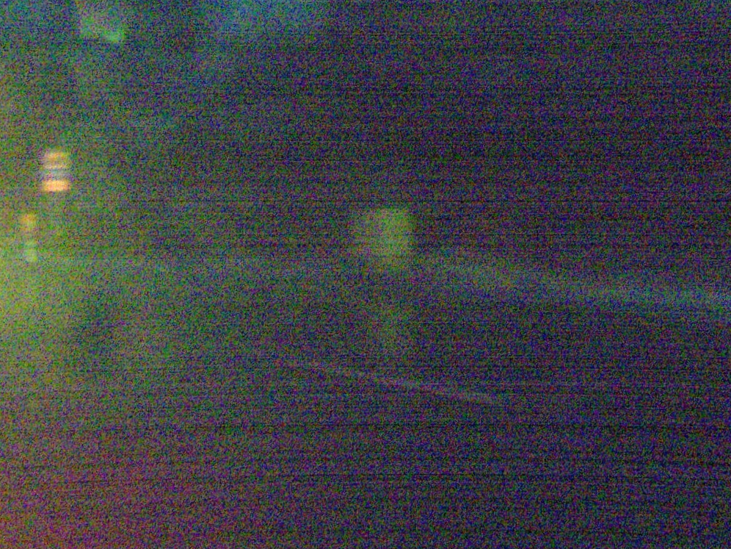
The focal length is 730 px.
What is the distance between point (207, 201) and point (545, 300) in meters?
17.3

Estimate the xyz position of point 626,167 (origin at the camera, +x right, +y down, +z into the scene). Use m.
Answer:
(5.70, -2.25, 15.38)

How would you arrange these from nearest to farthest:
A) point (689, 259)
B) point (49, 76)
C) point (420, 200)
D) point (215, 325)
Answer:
point (689, 259), point (420, 200), point (215, 325), point (49, 76)

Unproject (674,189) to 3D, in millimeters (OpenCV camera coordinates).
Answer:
(6311, -1673, 14368)

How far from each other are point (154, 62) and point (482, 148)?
47.2 m

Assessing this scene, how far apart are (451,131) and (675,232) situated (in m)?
6.78

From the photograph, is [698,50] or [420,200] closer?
[698,50]

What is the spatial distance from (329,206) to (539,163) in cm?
803

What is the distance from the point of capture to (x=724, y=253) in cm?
1240

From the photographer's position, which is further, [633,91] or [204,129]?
[204,129]

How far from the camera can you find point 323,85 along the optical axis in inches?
819

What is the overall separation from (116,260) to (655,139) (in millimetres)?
18841

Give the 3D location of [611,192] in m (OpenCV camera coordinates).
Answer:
(5.37, -1.71, 15.43)

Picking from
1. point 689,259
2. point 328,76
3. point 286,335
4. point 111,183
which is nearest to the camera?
point 689,259

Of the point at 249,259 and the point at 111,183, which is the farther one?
the point at 111,183

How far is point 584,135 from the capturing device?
15.6 meters

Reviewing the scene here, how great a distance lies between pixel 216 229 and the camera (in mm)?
25045

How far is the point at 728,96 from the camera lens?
13.6m

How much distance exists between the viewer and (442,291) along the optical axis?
585 inches

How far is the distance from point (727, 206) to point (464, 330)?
6371 millimetres

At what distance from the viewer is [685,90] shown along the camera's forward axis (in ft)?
44.9

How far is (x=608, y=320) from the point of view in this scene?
10089 mm

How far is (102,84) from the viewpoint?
119 ft
